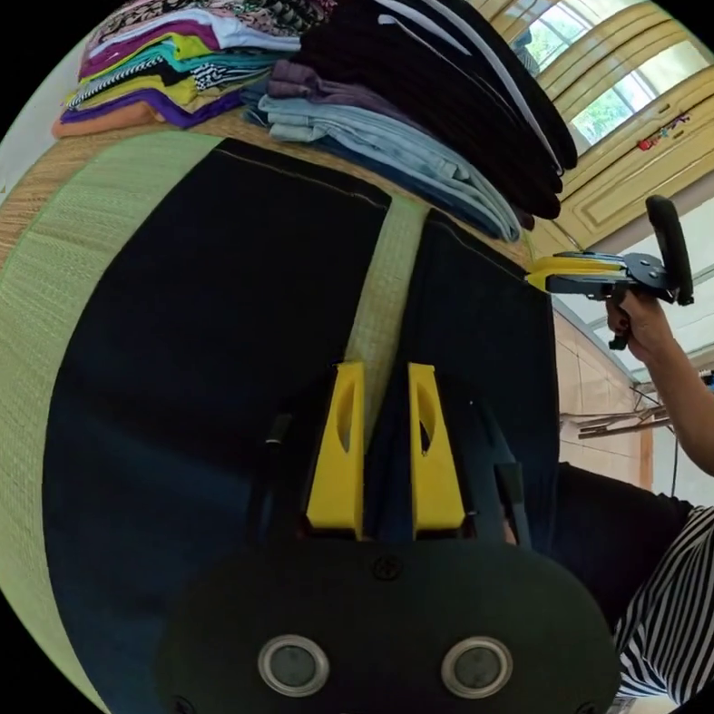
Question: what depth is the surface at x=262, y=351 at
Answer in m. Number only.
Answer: 0.194

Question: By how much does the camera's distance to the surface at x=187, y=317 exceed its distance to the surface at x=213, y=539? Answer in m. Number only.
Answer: 0.045

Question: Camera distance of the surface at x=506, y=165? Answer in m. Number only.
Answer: 0.275

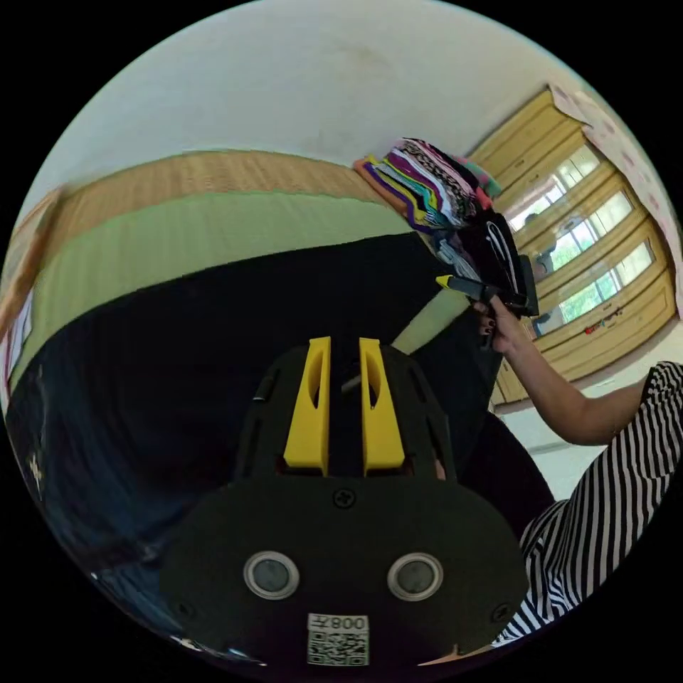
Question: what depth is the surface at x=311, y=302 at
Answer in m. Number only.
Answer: 0.336

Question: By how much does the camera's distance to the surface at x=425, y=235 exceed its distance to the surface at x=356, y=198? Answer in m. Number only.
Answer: 0.191

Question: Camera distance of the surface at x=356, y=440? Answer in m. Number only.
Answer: 0.262

